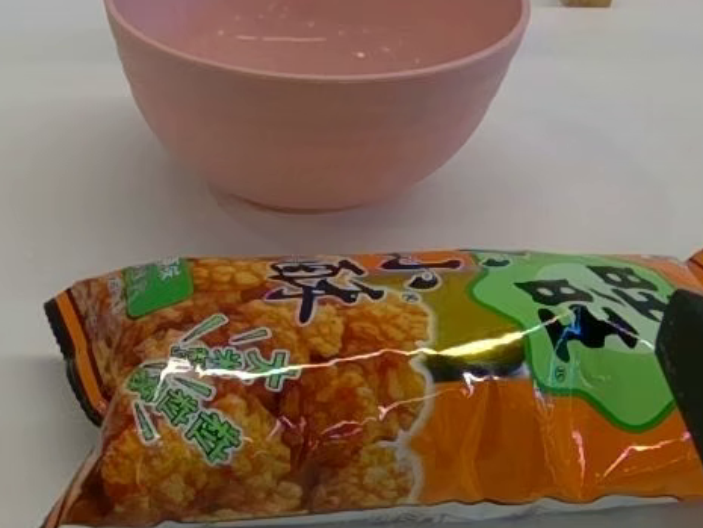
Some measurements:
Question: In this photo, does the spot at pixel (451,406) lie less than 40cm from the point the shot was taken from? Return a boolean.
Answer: True

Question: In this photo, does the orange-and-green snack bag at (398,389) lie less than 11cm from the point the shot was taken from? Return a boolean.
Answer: False

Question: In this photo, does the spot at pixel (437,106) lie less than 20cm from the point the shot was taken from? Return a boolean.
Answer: False

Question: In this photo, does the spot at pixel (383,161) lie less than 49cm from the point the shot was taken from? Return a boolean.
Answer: True

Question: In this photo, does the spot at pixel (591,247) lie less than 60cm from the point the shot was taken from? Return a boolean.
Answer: True

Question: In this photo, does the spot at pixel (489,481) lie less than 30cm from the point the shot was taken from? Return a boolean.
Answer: True

